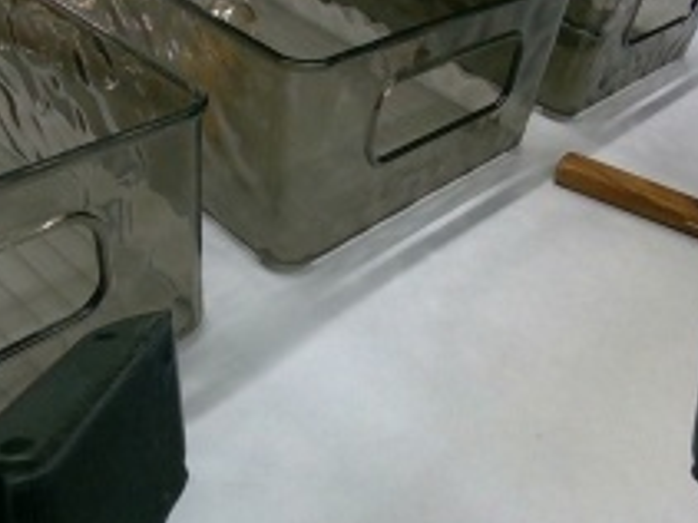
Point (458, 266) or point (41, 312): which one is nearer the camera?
Point (41, 312) sits closer.
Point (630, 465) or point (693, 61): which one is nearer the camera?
Point (630, 465) sits closer.
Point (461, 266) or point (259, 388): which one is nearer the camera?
Point (259, 388) sits closer.
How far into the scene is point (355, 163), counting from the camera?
It's roughly 23.7 cm from the lens.
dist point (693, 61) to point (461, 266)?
Estimated: 27.4 cm.
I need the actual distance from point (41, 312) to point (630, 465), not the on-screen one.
Just about 17.8 cm.
